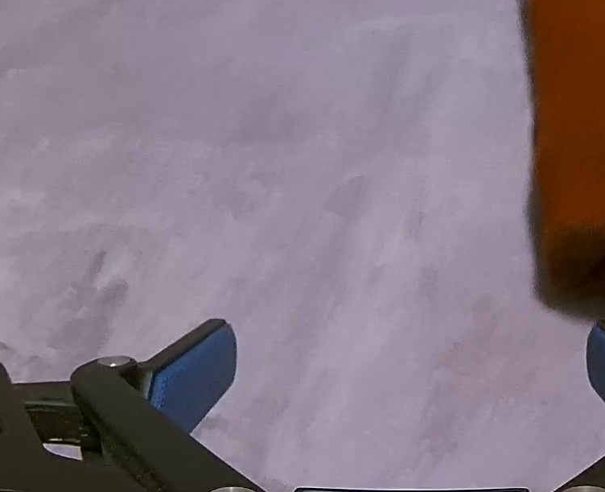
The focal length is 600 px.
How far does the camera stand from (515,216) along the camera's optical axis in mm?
264

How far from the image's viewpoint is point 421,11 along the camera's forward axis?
1.208 feet

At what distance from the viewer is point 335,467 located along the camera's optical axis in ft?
0.727

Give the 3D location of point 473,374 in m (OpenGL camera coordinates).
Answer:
(0.066, -0.052, -0.228)

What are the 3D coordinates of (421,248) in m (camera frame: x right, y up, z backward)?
(0.054, -0.001, -0.267)

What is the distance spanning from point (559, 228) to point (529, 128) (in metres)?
0.093

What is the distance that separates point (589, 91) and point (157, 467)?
0.802 ft

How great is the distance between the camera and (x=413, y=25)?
360 millimetres

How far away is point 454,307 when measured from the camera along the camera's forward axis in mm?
247

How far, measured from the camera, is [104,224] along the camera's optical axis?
1.049 feet

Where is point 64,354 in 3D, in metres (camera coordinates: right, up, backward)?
(-0.122, -0.056, -0.286)

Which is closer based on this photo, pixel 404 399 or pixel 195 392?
pixel 195 392

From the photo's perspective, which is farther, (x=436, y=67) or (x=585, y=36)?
(x=436, y=67)

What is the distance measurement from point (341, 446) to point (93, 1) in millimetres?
425

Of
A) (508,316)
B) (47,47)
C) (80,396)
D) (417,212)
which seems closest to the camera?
(80,396)

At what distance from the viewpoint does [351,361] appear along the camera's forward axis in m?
0.245

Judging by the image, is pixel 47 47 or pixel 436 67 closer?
pixel 436 67

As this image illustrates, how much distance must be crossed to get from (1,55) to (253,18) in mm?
233

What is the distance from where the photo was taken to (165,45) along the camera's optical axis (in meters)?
0.406

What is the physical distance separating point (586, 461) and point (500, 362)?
54mm

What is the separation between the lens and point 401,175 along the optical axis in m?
0.293

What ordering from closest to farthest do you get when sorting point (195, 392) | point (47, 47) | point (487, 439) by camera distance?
point (195, 392), point (487, 439), point (47, 47)

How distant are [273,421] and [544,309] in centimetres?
12.1
